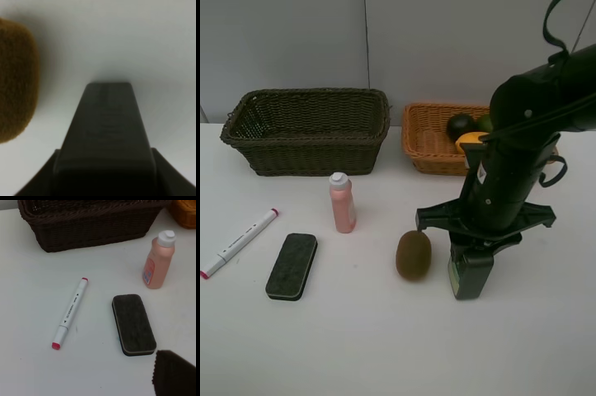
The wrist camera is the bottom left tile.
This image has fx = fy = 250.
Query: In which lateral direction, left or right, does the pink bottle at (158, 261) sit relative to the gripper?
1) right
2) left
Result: 1)
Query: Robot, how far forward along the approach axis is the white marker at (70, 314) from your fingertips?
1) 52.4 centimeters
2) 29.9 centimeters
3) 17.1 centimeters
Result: 2)
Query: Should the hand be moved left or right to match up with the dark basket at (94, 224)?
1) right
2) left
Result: 1)
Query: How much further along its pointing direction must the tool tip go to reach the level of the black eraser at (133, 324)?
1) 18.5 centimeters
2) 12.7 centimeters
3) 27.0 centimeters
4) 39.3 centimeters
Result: 3)
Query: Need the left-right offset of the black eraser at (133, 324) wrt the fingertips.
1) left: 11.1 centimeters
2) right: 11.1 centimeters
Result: 2)
